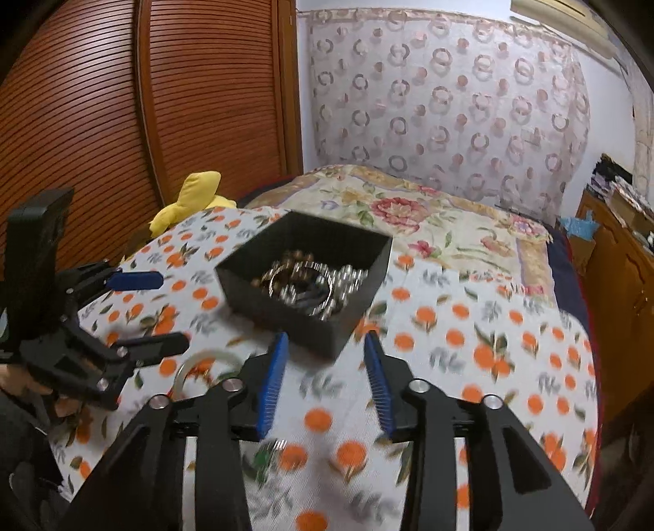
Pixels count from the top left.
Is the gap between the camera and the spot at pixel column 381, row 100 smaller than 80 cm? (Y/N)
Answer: N.
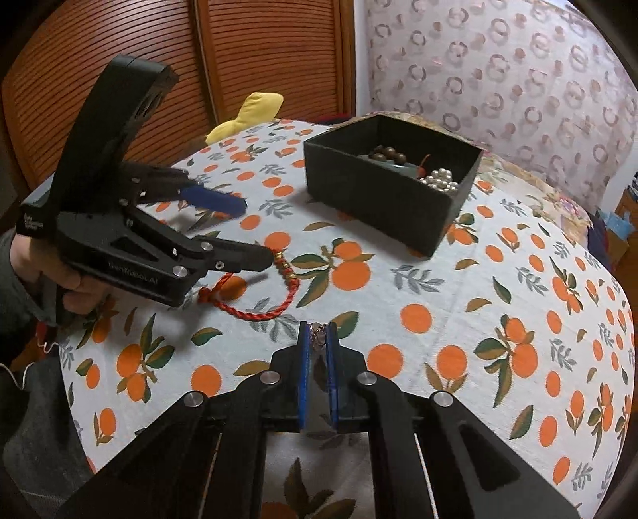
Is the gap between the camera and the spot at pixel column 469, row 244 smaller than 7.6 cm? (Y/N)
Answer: N.
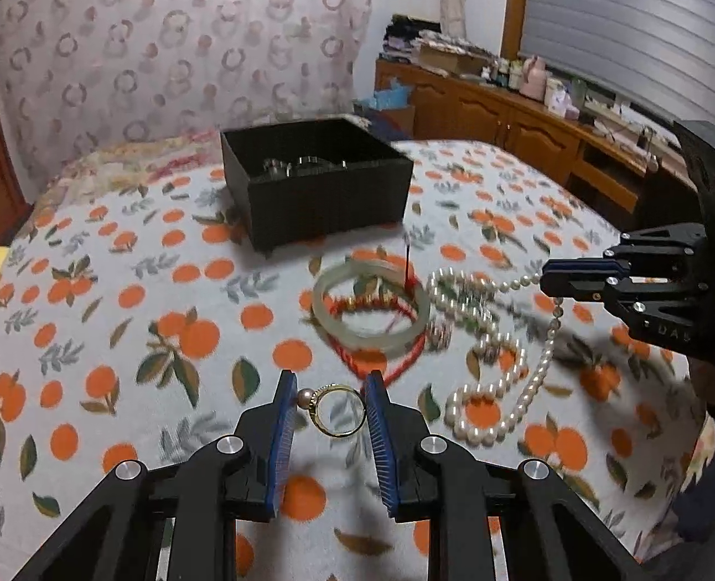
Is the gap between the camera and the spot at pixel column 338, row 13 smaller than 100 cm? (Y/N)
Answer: N.
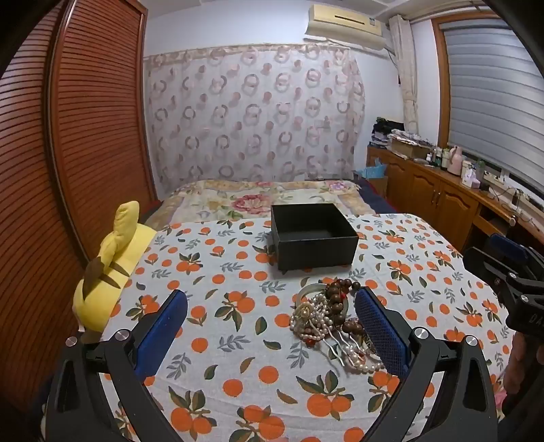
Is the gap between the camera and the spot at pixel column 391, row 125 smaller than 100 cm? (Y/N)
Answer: N.
